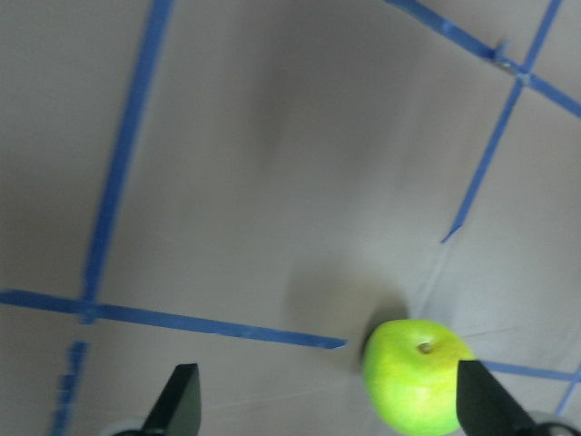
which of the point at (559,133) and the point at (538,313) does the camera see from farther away The point at (538,313)
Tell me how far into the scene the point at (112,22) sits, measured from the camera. 8.3 inches
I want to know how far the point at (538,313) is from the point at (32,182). 16.6 inches
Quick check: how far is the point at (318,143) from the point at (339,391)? 7.9 inches
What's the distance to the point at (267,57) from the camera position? 9.6 inches
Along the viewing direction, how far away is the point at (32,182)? 8.7 inches
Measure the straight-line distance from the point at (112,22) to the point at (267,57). 3.3 inches
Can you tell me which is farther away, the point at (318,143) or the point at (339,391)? The point at (339,391)
